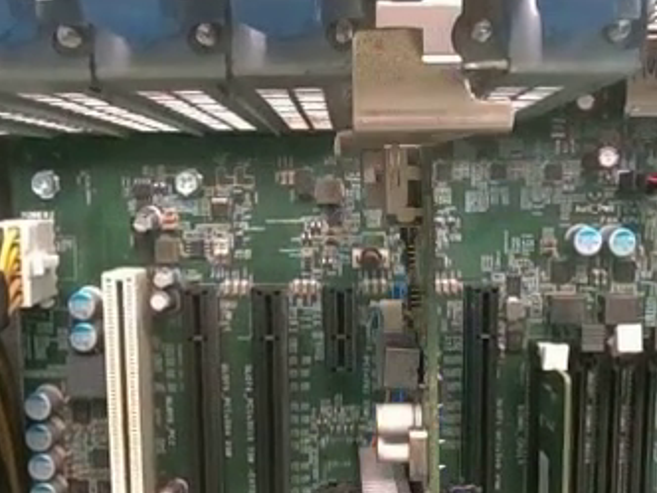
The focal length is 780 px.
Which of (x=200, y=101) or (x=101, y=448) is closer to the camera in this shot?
(x=200, y=101)

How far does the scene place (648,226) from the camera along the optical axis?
0.224 meters

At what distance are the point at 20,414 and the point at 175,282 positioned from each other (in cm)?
6.1

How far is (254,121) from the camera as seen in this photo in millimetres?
188

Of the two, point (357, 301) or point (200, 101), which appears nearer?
point (200, 101)

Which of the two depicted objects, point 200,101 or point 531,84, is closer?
point 531,84

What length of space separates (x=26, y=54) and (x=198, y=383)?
12.6 cm

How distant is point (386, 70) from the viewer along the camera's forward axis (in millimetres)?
115

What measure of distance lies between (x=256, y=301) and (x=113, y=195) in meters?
0.053

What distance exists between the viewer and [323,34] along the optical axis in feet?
0.382

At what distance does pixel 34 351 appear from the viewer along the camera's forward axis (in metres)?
0.231

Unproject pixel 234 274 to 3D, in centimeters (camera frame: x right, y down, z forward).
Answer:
(-2.7, 0.8, 22.9)

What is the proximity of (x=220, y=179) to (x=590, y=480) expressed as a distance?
0.140 meters

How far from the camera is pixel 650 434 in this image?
0.733ft

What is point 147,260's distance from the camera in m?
0.229

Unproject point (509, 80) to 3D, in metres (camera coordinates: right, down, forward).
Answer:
(0.029, -0.026, 0.124)

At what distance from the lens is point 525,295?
0.226 metres

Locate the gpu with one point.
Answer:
(390, 492)
